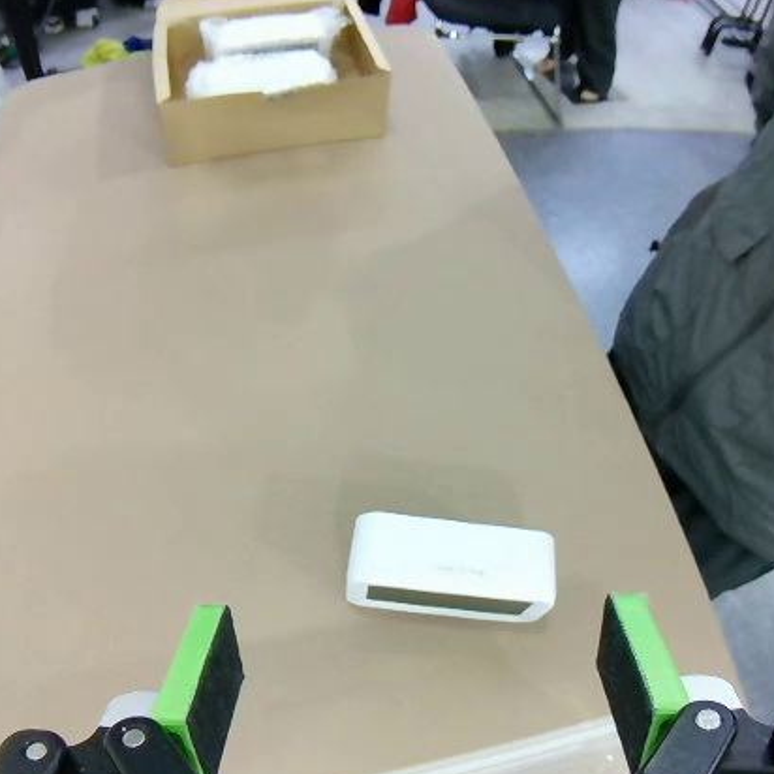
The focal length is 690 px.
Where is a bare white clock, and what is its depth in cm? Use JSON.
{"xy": [451, 566], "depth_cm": 42.4}
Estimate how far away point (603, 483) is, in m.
0.543
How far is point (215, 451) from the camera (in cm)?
52.3
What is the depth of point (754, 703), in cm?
133.6
